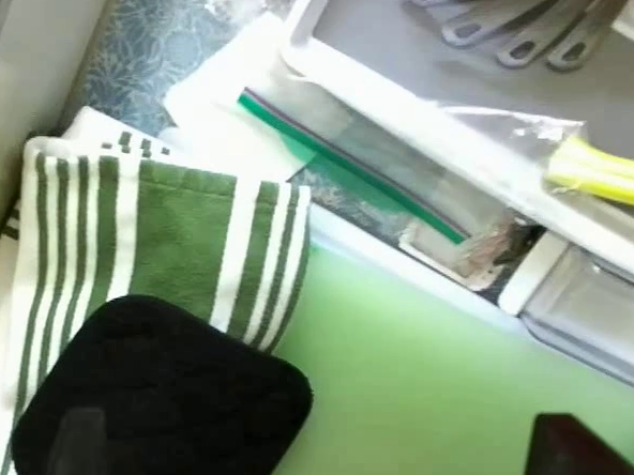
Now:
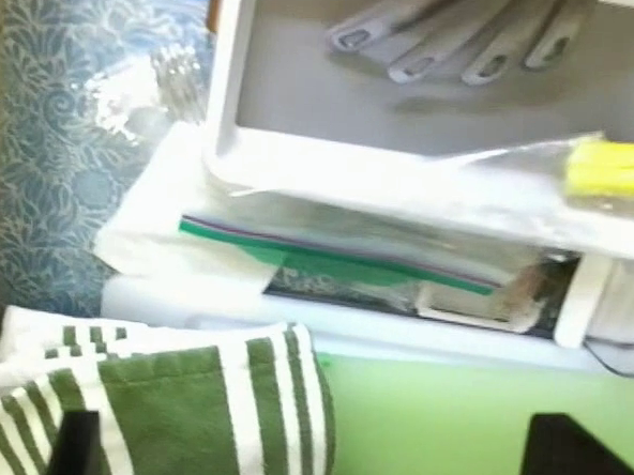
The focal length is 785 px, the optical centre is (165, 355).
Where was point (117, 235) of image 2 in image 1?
[185, 94]
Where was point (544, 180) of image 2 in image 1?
[532, 162]
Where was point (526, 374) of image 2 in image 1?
[469, 322]
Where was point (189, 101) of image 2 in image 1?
[281, 0]
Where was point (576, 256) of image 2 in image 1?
[539, 230]
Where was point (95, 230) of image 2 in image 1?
[170, 85]
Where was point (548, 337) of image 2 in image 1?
[493, 300]
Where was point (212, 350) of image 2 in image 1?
[232, 179]
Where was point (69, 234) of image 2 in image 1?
[148, 82]
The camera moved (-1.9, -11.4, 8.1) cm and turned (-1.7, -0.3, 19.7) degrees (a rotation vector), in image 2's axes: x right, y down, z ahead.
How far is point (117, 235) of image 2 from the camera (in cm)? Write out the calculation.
Match in image 1: (185, 94)
Lens distortion: small
Corrected for the turn = (185, 94) rotated by (1.7, 0.3, -19.7) degrees = (95, 76)
Disparity in y = 76 - 235 = -159 px
Pixels from centre = 76 - 355 = -279 px
Depth = (focal length * move down - pixels from centre * move ahead) / disparity = (785 * (-11.4) - (-279) * 8.1) / (-159) = (-8949 - (-2259.9)) / (-159) = -6689.1 / (-159) = 42.1 cm
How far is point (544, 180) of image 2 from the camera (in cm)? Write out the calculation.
Match in image 1: (532, 162)
Lens distortion: small
Corrected for the turn = (532, 162) rotated by (1.7, 0.3, -19.7) degrees = (449, 22)
Disparity in y = 22 - 180 = -158 px
Pixels from centre = 22 - 355 = -333 px
Depth = (focal length * move down - pixels from centre * move ahead) / disparity = (785 * (-11.4) - (-333) * 8.1) / (-158) = (-8949 - (-2697.3)) / (-158) = -6251.7 / (-158) = 39.6 cm
